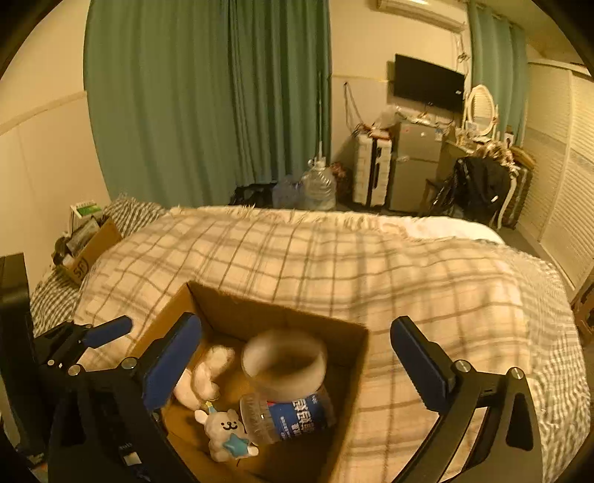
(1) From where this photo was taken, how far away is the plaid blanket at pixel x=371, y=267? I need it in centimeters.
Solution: That's 35 centimeters.
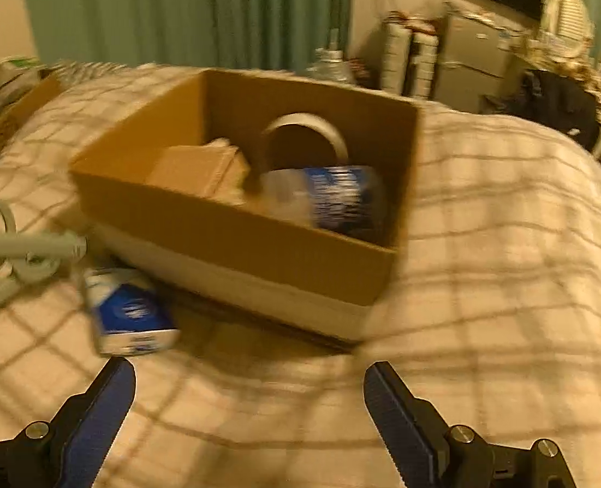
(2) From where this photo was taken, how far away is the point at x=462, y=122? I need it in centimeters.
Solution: That's 36 centimeters.
